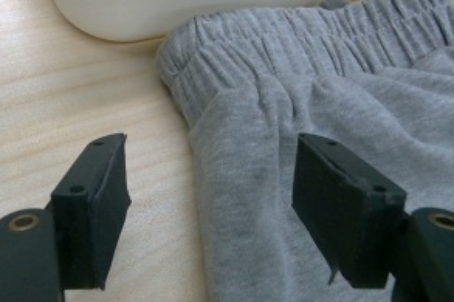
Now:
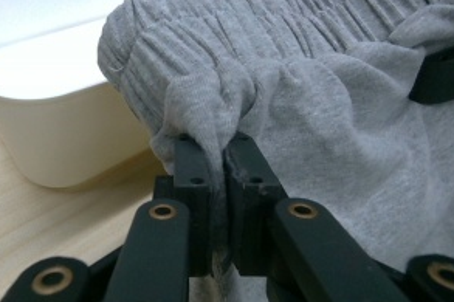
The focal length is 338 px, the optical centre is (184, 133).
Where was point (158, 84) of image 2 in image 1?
moved
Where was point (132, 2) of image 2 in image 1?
moved
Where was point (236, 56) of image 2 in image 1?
moved
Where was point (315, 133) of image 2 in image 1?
moved
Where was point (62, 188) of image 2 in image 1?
[106, 43]
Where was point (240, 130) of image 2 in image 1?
moved
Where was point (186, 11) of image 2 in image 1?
moved
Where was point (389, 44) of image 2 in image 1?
moved
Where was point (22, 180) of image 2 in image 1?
[55, 21]
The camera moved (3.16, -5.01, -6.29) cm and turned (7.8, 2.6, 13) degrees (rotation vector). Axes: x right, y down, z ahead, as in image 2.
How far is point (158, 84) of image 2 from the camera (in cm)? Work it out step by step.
Match in image 1: it moved, so can't triangulate
Estimated depth ≈ 11.9 cm
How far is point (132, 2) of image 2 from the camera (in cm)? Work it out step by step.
Match in image 1: it moved, so can't triangulate
Estimated depth ≈ 13.5 cm
